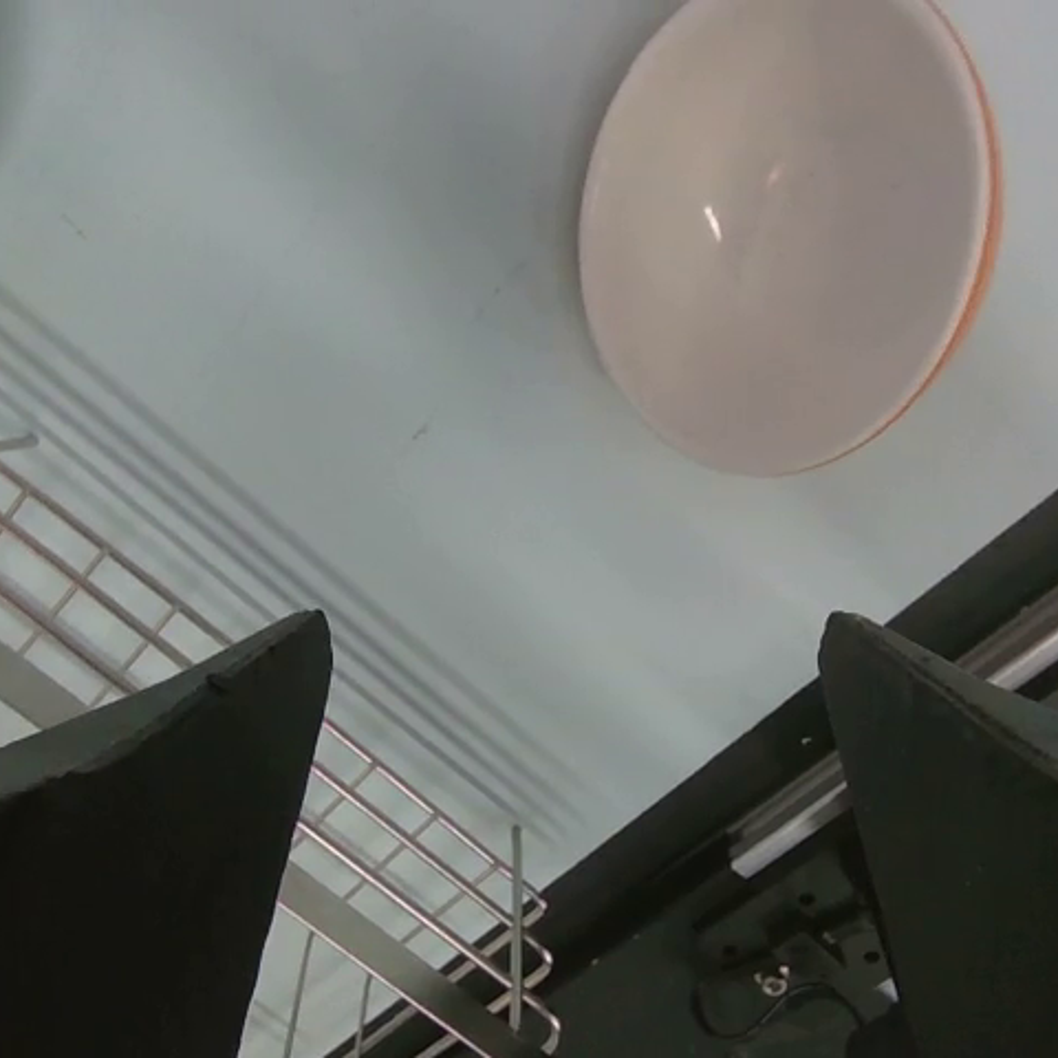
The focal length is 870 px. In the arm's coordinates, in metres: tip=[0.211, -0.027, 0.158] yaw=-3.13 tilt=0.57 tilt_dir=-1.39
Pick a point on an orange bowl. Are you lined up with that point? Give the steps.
Orange bowl: pixel (781, 221)
Where the gripper would land: (625, 446)
Offset right in the image: about 0.047 m
Offset up in the image: about 0.070 m
Image right, in the arm's axes = (cos(yaw), sin(yaw)) = (cos(-3.13), sin(-3.13)) = (-1.000, -0.012)
Image up, in the arm's axes = (-sin(yaw), cos(yaw)) = (0.012, -1.000)
Move = offset right * image right + offset up * image up = 0.047 * (-1.000, -0.012) + 0.070 * (0.012, -1.000) = (-0.046, -0.071) m
Target = tip + move = (0.211, -0.027) + (-0.046, -0.071) = (0.165, -0.098) m
Distance to move = sqrt((-0.046)^2 + (-0.071)^2) = 0.085 m
Lined up (within 0.02 m)? 0.085 >= 0.02, so no
